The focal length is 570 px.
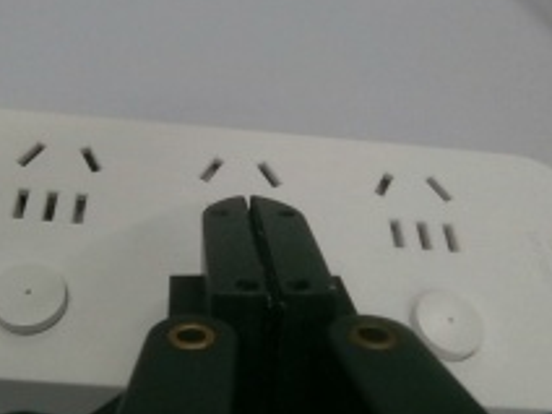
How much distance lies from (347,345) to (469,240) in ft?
0.239

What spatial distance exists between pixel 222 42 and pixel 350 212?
0.105 meters

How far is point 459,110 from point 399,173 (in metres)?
0.081

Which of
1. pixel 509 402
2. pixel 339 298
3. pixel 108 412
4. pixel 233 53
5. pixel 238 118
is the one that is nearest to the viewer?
pixel 108 412

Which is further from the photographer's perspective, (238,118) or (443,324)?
(238,118)

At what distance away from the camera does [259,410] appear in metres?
0.082

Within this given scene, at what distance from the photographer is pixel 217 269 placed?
0.083m

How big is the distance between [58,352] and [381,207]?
0.260 feet

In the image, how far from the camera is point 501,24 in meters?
0.253

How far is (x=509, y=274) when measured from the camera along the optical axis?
133 millimetres

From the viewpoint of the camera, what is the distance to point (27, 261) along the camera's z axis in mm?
108

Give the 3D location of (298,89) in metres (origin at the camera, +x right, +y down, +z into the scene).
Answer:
(0.007, -0.041, 0.203)

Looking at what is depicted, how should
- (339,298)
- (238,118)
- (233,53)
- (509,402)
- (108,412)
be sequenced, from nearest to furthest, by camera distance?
(108,412) < (339,298) < (509,402) < (238,118) < (233,53)

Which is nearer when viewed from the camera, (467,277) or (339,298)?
(339,298)

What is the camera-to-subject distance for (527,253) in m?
0.138

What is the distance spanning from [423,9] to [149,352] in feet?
0.725

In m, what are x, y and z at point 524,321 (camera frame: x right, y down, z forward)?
(0.051, 0.024, 0.126)

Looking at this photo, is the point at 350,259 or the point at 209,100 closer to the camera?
the point at 350,259

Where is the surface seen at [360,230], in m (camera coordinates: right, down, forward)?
(0.018, 0.005, 0.132)

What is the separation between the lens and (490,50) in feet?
0.785

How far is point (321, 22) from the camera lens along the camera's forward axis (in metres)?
0.230

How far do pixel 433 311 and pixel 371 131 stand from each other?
0.089m

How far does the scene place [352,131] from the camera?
0.641ft
